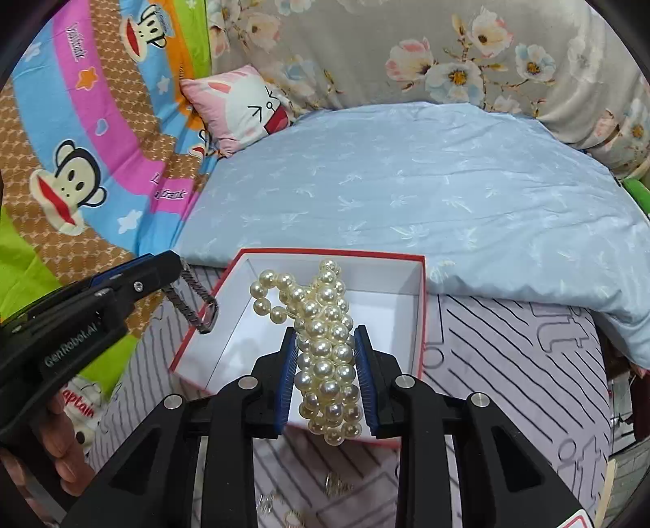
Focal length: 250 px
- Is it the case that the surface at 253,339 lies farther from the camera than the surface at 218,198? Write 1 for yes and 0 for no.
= 0
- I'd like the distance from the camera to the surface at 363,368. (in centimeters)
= 9.1
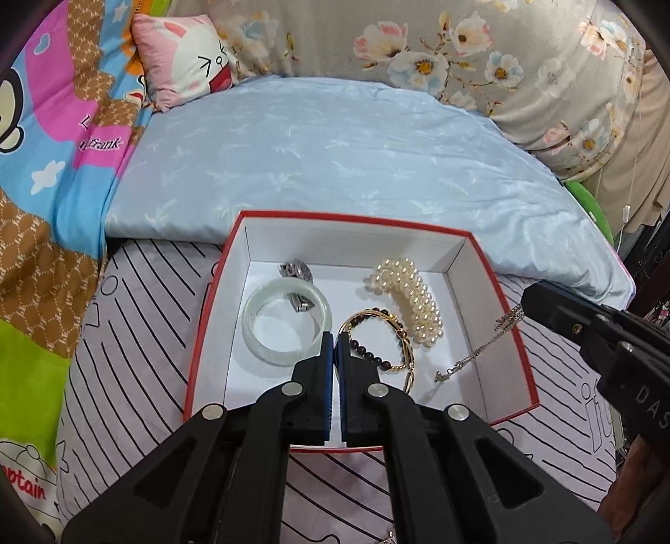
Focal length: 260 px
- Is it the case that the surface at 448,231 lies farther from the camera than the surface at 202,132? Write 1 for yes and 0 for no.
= 0
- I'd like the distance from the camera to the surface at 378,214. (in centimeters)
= 28.4
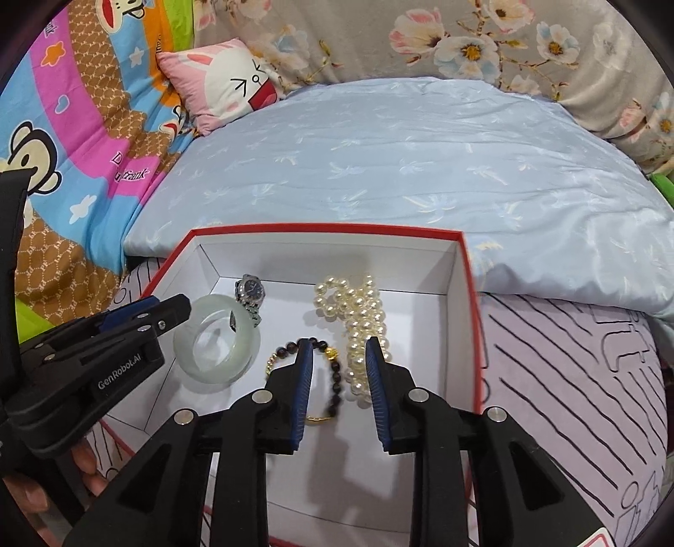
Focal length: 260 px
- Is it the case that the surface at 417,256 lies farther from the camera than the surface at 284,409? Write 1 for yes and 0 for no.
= 1
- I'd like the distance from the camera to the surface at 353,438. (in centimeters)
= 14.1
